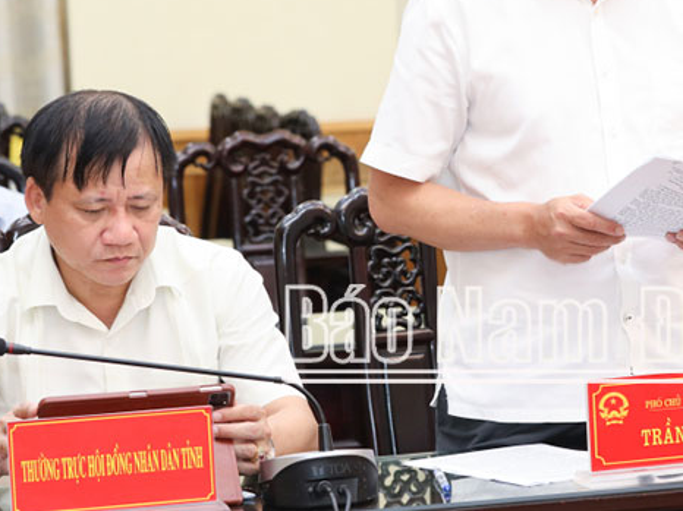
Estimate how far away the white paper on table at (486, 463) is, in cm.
355.5
